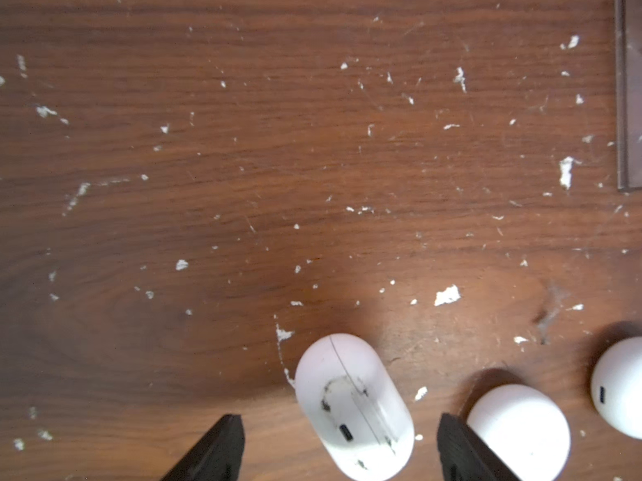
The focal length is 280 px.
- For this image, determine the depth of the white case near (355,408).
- About 10.2 cm
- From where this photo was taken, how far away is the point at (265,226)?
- About 12.6 cm
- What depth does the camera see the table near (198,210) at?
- About 12.4 cm
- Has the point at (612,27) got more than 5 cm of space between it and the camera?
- Yep
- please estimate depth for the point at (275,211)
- About 12.6 cm
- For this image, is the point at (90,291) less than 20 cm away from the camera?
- Yep
